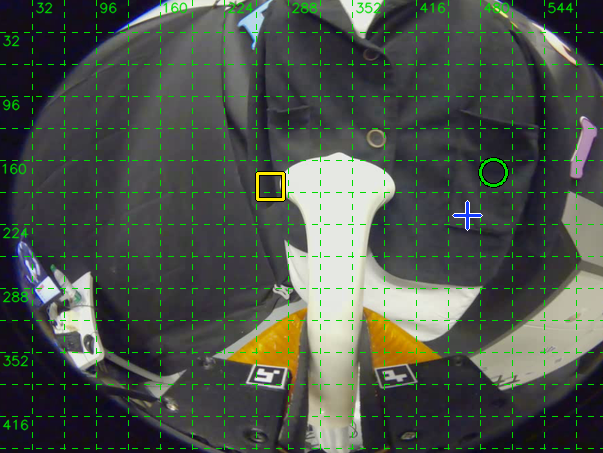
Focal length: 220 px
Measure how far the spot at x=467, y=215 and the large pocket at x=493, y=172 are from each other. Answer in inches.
2.5

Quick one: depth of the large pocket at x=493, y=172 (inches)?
5.9

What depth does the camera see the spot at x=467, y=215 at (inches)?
7.2

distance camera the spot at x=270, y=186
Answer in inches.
14.8

